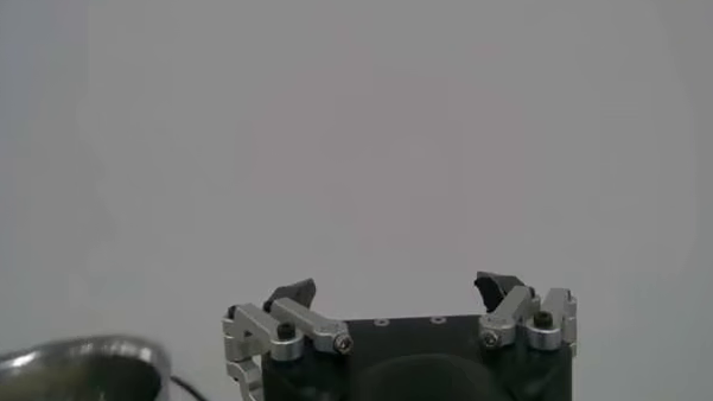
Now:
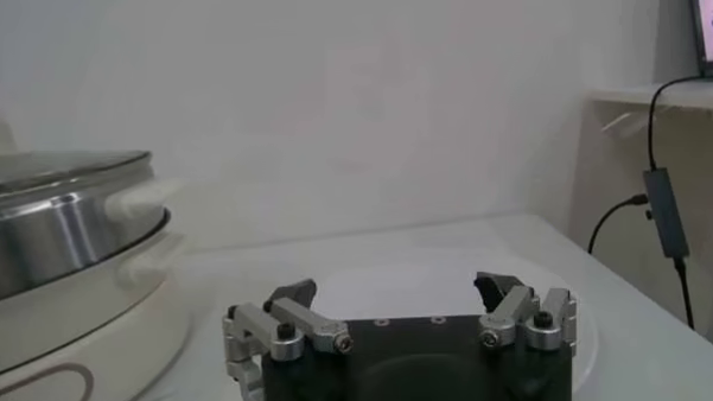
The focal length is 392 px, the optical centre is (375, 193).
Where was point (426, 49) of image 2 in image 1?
[663, 130]
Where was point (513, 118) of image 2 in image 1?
out of view
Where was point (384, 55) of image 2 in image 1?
[583, 144]
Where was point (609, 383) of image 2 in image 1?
out of view
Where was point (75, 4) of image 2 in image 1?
[146, 103]
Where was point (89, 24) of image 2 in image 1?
[160, 126]
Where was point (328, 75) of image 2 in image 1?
[482, 181]
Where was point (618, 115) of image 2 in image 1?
out of view
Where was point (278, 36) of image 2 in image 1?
[403, 125]
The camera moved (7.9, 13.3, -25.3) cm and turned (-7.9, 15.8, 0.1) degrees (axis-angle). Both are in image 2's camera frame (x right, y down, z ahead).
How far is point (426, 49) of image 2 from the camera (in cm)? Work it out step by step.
Same point in image 1: (663, 130)
Lens distortion: small
Without the rotation = (663, 130) rotated by (7.9, -15.8, -0.1) degrees = (527, 86)
Disparity in x = 527 - 426 = 101 px
Pixels from centre = 527 - 375 = 152 px
Depth = (focal length * move right - pixels from centre * move ahead) / disparity = (392 * 7.9 - 152 * (-25.3)) / 101 = (3096.8 - (-3845.6)) / 101 = 6942.4 / 101 = 68.7 cm
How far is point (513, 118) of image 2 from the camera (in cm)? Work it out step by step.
Same point in image 1: out of view, so can't triangulate
Depth by eye: about 72.4 cm
